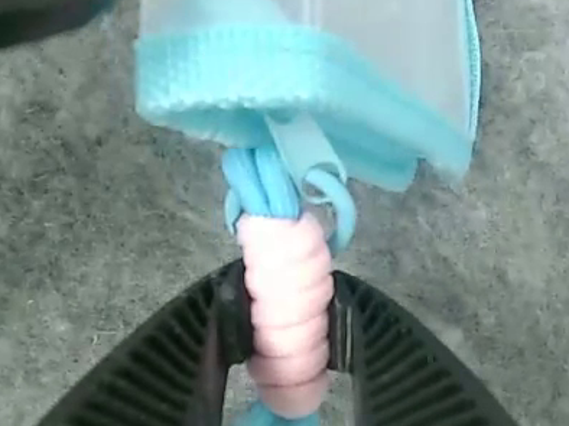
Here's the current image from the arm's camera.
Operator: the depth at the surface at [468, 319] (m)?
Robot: 0.195 metres.
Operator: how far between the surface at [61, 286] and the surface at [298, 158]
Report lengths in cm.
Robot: 9.3 centimetres.
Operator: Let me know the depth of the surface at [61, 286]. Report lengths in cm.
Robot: 18.8 centimetres.
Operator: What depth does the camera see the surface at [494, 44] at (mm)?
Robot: 202 millimetres.
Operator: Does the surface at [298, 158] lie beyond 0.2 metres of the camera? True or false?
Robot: False.
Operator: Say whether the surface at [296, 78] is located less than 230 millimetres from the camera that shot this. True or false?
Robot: True.
